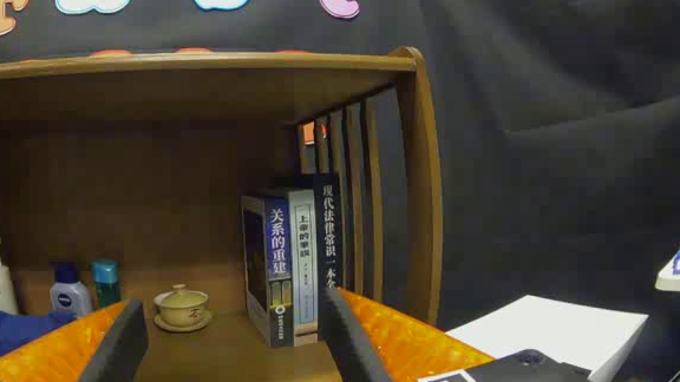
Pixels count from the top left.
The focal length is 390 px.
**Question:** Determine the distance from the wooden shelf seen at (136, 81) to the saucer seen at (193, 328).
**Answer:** Straight line: 40.5 centimetres.

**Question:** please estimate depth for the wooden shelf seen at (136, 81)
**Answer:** 25.8 centimetres or so.

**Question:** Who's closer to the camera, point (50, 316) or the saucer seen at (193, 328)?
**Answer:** It's point (50, 316).

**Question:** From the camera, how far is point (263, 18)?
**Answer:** I'd say 101.6 centimetres.

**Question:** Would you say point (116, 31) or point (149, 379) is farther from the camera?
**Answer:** Point (116, 31), by depth.

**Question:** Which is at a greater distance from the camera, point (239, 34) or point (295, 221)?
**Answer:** Point (239, 34) lies farther out.

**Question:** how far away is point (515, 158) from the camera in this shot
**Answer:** Roughly 106.9 centimetres.

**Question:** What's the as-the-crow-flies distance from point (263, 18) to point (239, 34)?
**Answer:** About 10.6 centimetres.

